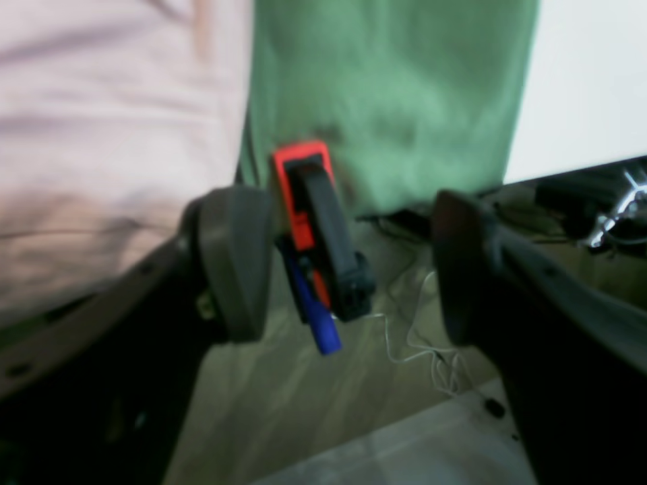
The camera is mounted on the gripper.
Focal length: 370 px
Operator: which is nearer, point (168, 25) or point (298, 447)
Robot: Point (168, 25)
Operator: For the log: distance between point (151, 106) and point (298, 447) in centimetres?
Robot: 136.9cm
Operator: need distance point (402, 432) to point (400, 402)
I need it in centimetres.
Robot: 11.7cm
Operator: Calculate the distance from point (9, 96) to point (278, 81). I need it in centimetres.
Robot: 10.5cm
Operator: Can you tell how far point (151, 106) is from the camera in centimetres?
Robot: 16.6cm
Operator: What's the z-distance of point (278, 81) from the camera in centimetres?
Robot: 17.9cm
